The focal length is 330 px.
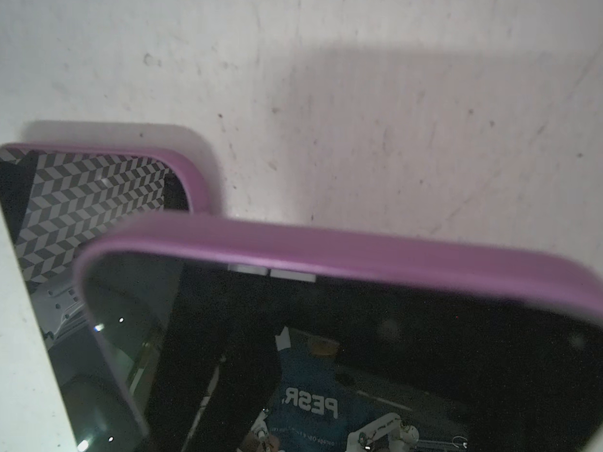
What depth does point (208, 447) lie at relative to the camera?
0.082 meters

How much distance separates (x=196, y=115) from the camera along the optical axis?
0.089 metres

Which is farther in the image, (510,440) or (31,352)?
(31,352)

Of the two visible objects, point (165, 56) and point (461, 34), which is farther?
point (165, 56)

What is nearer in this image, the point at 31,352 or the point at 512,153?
the point at 512,153

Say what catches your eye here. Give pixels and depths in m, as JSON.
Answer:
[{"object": "white table", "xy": [427, 76], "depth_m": 0.070}]

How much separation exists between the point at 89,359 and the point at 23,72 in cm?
9.2

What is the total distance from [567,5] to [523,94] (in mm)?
16

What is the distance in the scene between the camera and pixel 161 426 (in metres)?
0.070

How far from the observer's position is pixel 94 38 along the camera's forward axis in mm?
91

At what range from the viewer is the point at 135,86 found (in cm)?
9.2

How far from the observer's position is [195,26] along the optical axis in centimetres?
8.2

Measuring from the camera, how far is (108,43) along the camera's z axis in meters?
0.090

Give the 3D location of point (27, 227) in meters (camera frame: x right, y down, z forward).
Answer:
(-0.087, 0.001, 0.108)

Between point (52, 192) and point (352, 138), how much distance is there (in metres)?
0.092

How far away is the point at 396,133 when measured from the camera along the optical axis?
76 mm

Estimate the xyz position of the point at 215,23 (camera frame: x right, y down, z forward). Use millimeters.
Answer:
(-20, -46, 80)

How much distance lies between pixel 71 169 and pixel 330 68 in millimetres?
81
